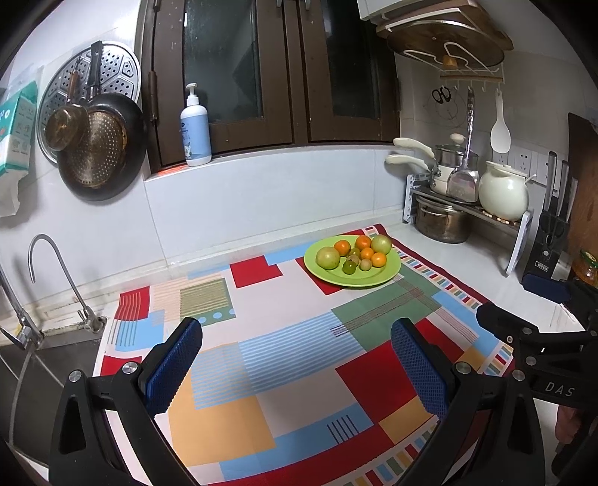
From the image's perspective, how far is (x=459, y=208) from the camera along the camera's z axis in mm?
492

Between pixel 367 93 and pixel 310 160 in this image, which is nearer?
pixel 310 160

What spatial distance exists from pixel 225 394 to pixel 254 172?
0.431 metres

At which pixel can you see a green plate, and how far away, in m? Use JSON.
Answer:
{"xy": [373, 278], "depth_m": 0.440}

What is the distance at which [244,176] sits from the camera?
1.560 ft

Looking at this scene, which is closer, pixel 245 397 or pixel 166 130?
pixel 245 397

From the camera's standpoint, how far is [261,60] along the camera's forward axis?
0.414 metres

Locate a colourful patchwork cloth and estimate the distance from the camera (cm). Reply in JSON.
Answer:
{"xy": [284, 355], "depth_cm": 31.3}

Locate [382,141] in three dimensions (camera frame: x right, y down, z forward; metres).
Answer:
(0.282, -0.369, 0.650)

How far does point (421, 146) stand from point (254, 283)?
0.564 m

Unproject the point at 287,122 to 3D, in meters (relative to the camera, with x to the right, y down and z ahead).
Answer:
(-0.024, -0.335, 0.517)

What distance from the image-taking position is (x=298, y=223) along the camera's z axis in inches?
22.92

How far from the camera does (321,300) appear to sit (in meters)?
0.419

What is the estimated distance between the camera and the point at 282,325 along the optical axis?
36.7 centimetres

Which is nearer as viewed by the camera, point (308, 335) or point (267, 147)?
point (308, 335)

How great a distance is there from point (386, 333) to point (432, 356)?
0.288m

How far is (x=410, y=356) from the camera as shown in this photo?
0.277 feet

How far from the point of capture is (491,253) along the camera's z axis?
0.503 meters

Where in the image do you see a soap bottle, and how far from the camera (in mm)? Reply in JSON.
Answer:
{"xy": [196, 131], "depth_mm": 393}

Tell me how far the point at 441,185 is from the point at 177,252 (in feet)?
2.351
